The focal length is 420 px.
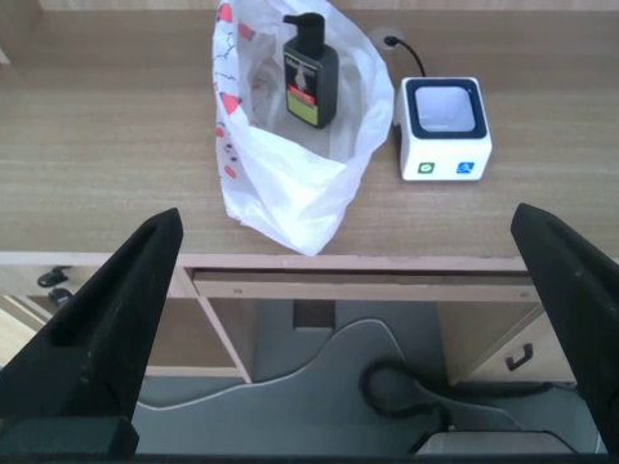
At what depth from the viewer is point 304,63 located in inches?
18.87

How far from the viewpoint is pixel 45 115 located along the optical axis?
1.840 feet

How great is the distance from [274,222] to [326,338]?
0.753 metres

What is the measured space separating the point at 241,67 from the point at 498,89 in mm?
352

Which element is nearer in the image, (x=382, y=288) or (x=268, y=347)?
(x=382, y=288)

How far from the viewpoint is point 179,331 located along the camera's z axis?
1002 mm

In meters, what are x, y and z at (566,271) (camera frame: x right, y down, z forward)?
(0.062, 0.010, 0.104)

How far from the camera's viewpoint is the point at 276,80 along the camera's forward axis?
1.878 ft

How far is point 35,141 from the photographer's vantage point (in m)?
0.533

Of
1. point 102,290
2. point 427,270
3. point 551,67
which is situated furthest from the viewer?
point 551,67

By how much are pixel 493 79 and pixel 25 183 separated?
0.625m

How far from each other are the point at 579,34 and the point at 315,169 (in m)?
0.582

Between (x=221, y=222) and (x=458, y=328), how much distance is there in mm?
714

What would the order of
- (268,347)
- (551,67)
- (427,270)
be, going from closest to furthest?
1. (427,270)
2. (551,67)
3. (268,347)

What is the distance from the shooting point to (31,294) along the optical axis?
0.565 m

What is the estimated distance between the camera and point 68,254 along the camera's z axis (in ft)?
1.458

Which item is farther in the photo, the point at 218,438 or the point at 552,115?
the point at 218,438

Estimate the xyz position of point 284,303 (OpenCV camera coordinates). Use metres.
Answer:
(-0.069, 0.195, 1.155)

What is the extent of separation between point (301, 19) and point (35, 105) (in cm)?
38.3

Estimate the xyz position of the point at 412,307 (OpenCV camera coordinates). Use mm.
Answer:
(275, 204, 1152)

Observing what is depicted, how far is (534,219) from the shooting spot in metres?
0.122

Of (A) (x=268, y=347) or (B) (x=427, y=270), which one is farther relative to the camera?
(A) (x=268, y=347)

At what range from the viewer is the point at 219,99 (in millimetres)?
398
